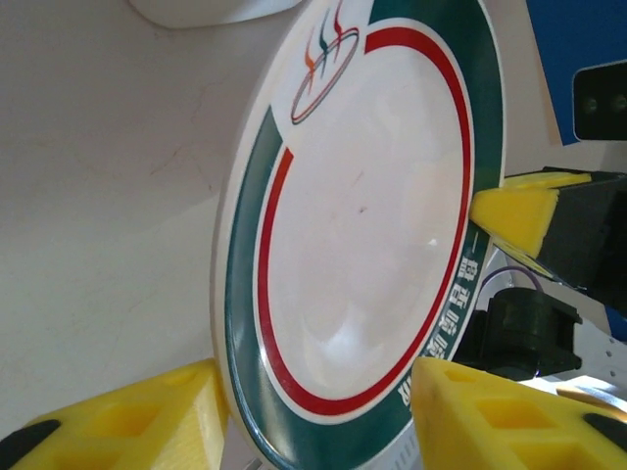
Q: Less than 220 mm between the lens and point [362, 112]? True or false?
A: True
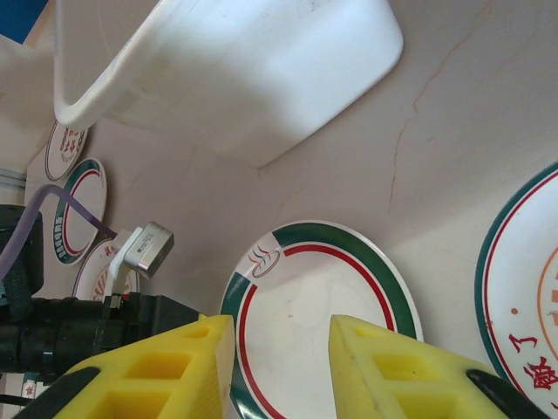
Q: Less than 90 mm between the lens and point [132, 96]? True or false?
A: False
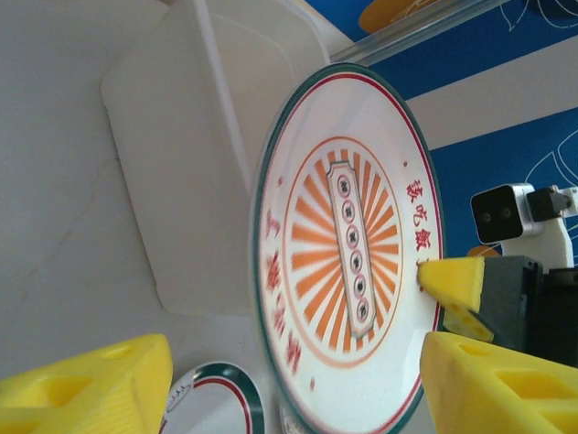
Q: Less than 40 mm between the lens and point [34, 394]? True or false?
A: False
